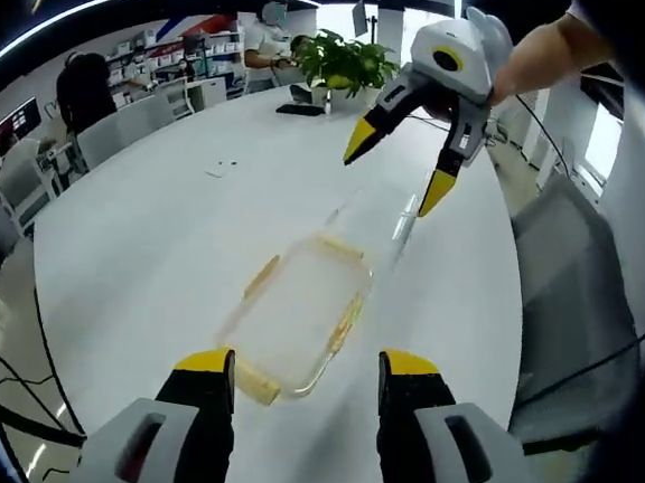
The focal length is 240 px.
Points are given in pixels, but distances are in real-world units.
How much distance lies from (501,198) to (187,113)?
337.3 centimetres

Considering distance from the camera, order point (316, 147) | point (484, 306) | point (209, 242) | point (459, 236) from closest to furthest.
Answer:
point (484, 306), point (209, 242), point (459, 236), point (316, 147)

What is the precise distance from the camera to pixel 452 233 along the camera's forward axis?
344mm

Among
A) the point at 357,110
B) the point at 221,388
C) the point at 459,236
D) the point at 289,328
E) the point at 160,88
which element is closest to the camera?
the point at 221,388

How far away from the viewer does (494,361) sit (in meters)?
0.195

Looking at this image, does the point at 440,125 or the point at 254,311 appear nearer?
the point at 254,311

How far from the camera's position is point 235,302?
24.2 cm

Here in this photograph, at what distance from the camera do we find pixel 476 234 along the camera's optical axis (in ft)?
1.137

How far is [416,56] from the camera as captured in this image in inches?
6.03

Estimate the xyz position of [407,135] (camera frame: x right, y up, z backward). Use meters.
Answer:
(0.266, 0.327, -0.652)

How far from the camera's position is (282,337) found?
21.9 cm

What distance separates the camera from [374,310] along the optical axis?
246mm

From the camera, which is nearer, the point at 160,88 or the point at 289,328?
the point at 289,328

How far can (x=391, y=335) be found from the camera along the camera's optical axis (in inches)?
8.85

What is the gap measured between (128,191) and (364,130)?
20.29 inches

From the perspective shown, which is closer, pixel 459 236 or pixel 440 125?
pixel 459 236

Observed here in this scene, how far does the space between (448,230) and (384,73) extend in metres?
0.666

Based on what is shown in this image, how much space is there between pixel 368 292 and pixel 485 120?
22.0cm

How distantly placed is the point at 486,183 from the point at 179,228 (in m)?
0.678

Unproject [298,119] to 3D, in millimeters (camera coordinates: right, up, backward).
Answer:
(-74, 400, -698)

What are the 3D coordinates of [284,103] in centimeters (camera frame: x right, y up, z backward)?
(-15.1, 59.0, -87.8)

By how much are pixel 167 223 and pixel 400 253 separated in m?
0.360

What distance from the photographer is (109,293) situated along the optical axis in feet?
0.732
